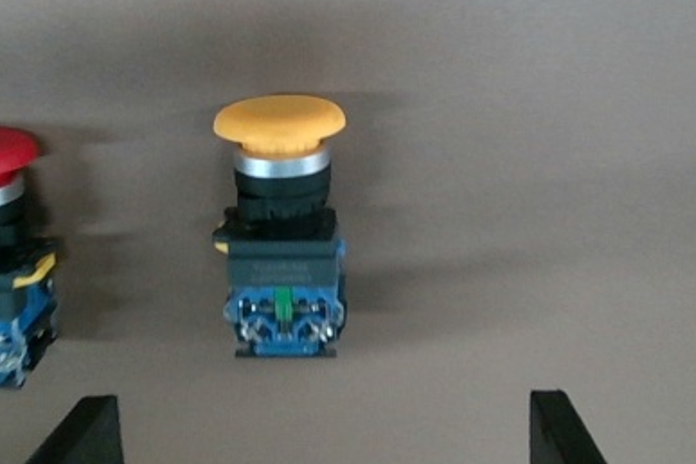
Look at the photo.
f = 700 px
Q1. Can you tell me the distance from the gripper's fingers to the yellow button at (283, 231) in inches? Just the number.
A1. 2.4

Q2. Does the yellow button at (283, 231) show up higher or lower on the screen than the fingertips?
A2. higher

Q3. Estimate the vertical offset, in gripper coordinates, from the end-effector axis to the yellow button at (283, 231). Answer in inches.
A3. up 1.2

